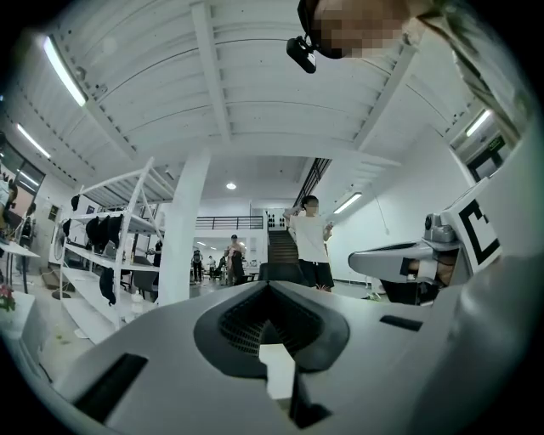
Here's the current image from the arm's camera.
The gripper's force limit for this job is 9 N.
(1) Relative to the camera, is pixel column 344, row 261 farther off than pixel column 331, row 104?
Solution: Yes.
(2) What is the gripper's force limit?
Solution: The gripper's force limit is 9 N.
(3) Taking 29 ft as the threshold, is pixel column 334, row 210 beyond it from the camera?
Solution: No.
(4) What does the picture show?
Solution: It shows a wide-angle view of a white workshop-like room with several people, a storage rack and grey robotic-looking equipment in front.
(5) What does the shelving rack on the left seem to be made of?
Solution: White-painted metal
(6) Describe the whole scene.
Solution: A fisheye view shows a bright, white indoor space with a ribbed ceiling and strip lights. A rack holding dark items stands on the left, and a person in a light top and dark shorts stands near a staircase. Another person leans in at the top right, close to the camera, and smooth grey equipment fills the foreground.
(7) How far back from the lens is the ribbed ceiling located at column 255, row 111 (feet)? Just the number.
Solution: 4
